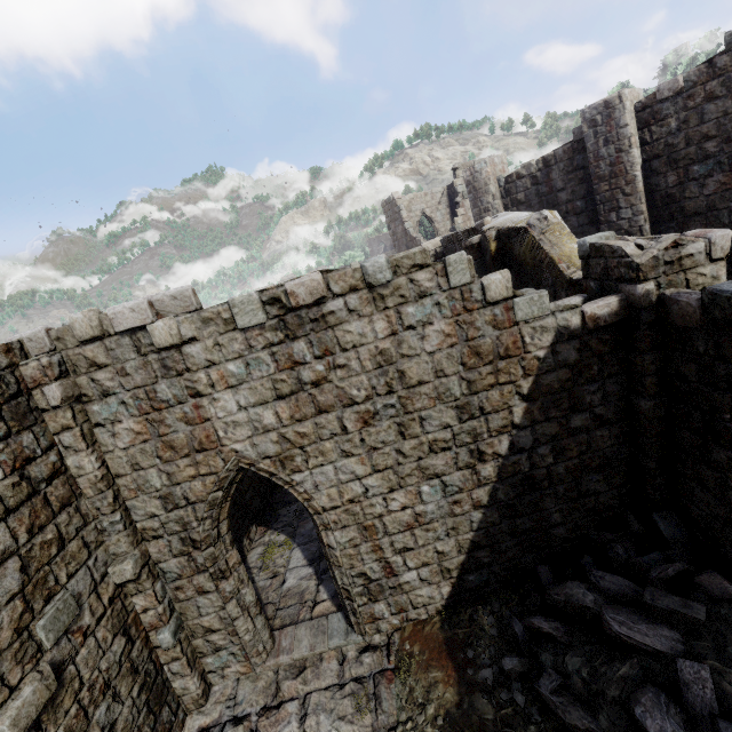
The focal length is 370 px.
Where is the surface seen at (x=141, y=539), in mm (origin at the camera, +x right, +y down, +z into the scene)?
(-3687, 2842, 6004)

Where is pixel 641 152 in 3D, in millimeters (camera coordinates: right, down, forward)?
(8514, -6602, 11328)

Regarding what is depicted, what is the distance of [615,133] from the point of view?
445 inches

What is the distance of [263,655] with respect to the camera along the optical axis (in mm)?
6789

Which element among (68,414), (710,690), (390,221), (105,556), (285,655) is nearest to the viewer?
(710,690)

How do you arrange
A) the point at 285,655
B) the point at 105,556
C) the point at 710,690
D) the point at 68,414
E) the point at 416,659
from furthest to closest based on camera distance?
1. the point at 285,655
2. the point at 416,659
3. the point at 105,556
4. the point at 68,414
5. the point at 710,690

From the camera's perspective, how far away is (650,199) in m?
11.6

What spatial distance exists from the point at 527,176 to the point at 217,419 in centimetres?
1466

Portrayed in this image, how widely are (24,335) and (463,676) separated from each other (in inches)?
329

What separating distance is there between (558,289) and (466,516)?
16.6 ft

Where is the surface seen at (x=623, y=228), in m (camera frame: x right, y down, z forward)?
(8.51, -4.55, 12.07)

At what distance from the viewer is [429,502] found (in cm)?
630

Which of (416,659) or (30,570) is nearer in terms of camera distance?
(30,570)

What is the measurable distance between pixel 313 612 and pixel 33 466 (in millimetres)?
5870

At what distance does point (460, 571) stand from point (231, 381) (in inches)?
208

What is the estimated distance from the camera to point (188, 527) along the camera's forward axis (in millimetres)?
6035

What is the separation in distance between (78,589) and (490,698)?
6.06m

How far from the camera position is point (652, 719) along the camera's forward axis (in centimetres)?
408

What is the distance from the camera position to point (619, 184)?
462 inches

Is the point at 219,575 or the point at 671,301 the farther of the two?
the point at 219,575

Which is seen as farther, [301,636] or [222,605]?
[301,636]

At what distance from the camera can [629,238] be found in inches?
230

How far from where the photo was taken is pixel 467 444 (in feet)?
19.9
